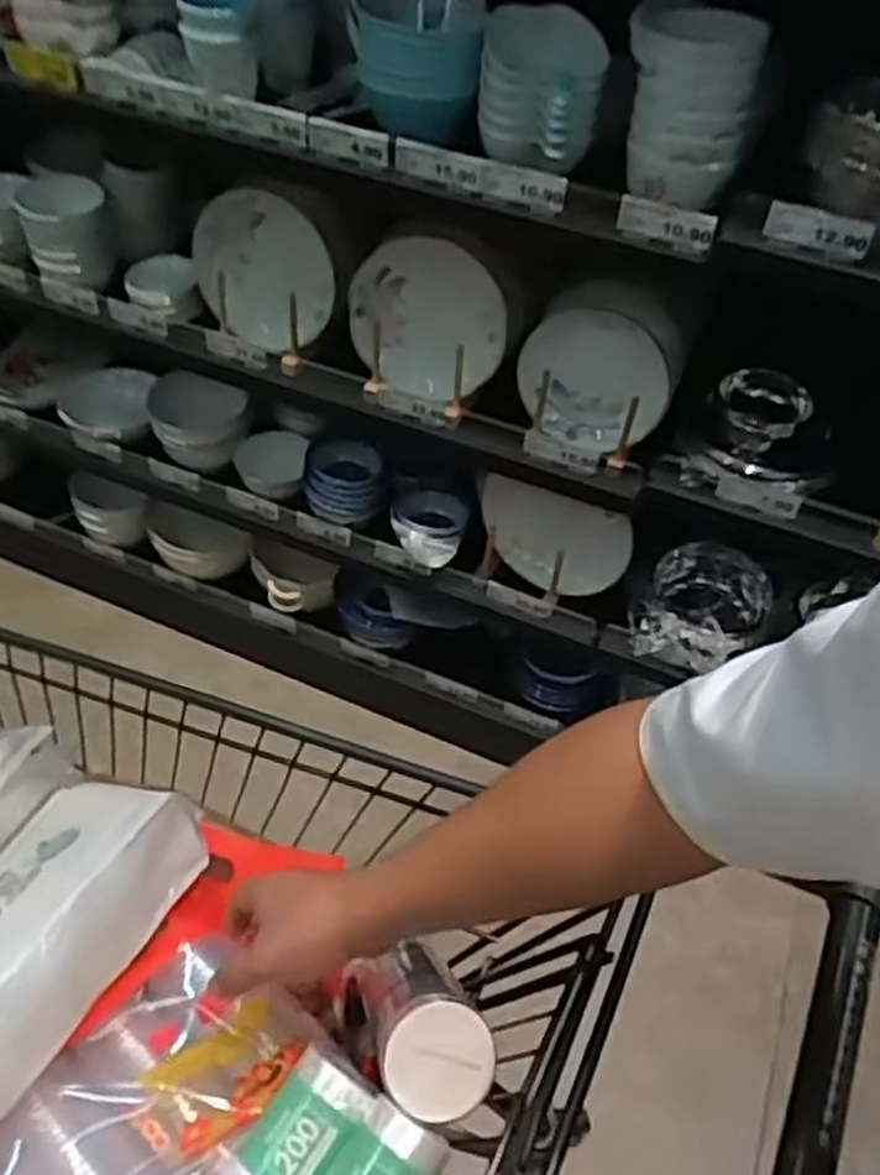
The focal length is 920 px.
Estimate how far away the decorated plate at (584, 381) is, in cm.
107.7
